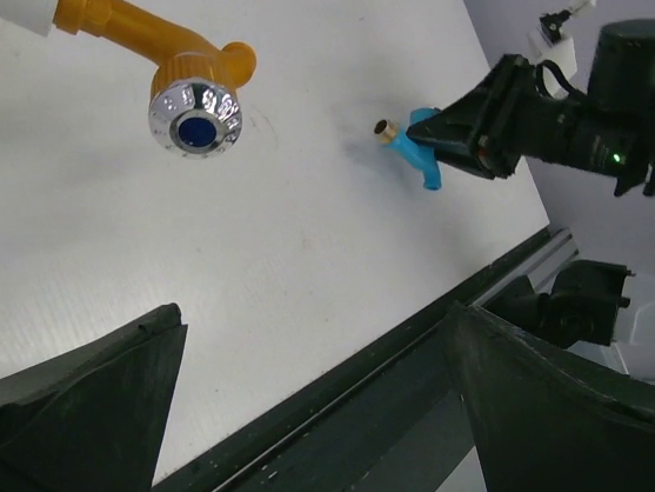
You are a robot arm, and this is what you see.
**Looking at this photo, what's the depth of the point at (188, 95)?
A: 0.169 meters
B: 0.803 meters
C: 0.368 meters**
A: 0.169 meters

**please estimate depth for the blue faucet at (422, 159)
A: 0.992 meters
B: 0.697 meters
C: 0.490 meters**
C: 0.490 meters

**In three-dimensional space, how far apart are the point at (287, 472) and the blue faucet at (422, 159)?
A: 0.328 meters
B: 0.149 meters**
A: 0.328 meters

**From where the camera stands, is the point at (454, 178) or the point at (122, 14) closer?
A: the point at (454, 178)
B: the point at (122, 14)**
B: the point at (122, 14)

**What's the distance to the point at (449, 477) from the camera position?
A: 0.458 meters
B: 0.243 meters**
A: 0.458 meters

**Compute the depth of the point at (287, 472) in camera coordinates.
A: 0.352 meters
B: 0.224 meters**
A: 0.352 meters

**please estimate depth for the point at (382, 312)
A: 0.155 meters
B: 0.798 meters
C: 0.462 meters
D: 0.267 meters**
C: 0.462 meters

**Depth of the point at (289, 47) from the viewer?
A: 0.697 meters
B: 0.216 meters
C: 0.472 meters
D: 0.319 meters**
C: 0.472 meters

